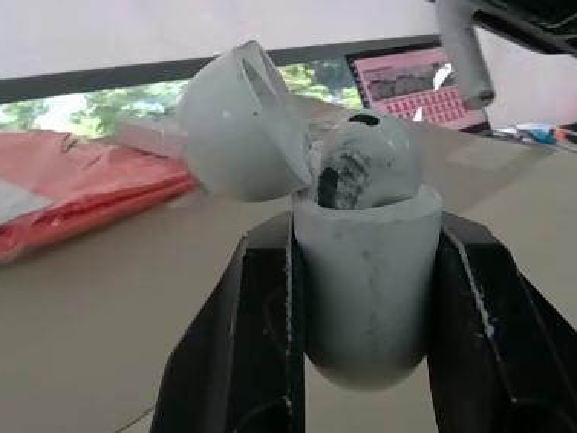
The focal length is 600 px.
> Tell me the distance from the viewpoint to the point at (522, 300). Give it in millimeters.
69 millimeters
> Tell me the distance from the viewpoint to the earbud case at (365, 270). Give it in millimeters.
77 millimeters
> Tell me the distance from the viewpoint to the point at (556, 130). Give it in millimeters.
1269 millimeters
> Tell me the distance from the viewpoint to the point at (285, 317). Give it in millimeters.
69 millimeters
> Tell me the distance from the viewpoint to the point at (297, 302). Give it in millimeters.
73 millimeters
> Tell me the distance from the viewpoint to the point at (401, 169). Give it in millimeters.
79 millimeters
